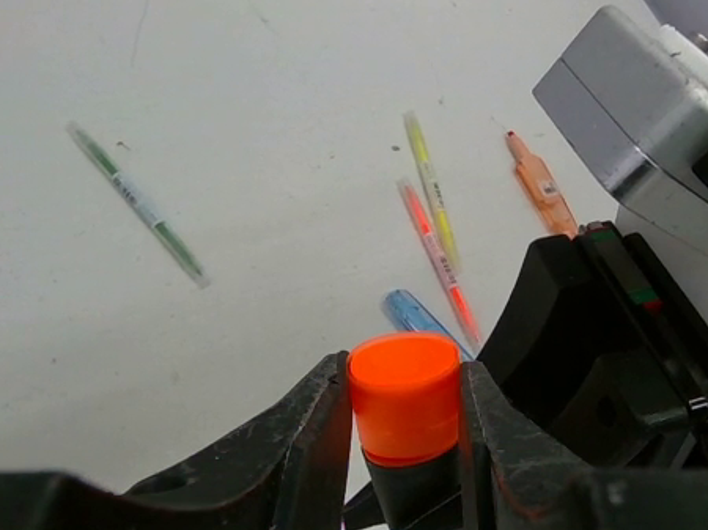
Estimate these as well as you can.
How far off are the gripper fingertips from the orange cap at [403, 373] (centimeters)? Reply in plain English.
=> The distance separating the orange cap at [403, 373] from the fingertips is 1.3 centimeters.
